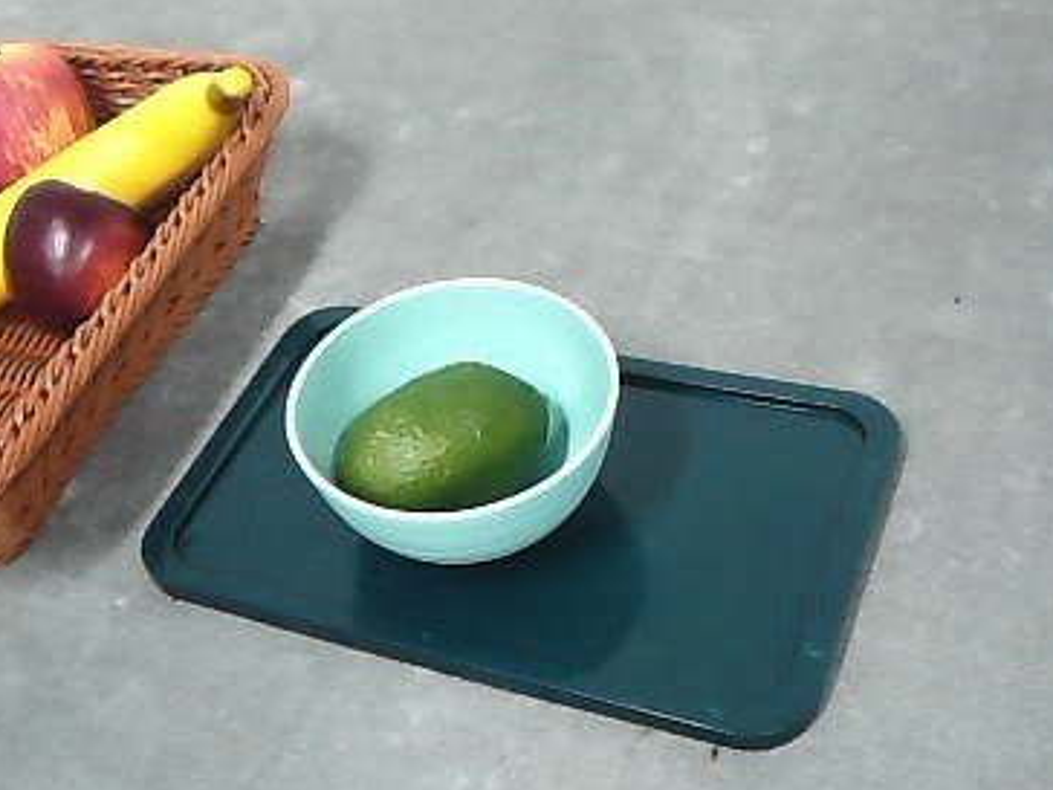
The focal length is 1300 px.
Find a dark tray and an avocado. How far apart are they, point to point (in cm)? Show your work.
Dark tray: pixel (687, 606), depth: about 46.4 cm
Avocado: pixel (455, 441), depth: about 45.8 cm
Gap across the image: about 10.1 cm
Depth gap = 46.4 - 45.8 = 0.6 cm
Straight-line distance = sqrt(gap across the image^2 + depth gap^2) = sqrt(10.1^2 + 0.6^2) = 10.1 cm
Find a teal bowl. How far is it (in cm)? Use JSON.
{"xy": [527, 331], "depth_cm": 49.4}
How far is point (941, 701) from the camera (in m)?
0.430
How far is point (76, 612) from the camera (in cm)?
50.5
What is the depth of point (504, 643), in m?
0.465
